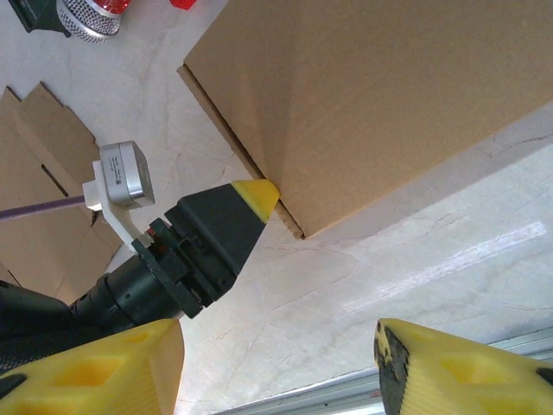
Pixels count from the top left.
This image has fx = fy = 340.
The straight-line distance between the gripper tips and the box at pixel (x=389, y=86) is 6.5in.
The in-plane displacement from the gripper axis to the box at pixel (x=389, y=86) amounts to 2.6in to the right and 1.9in up.
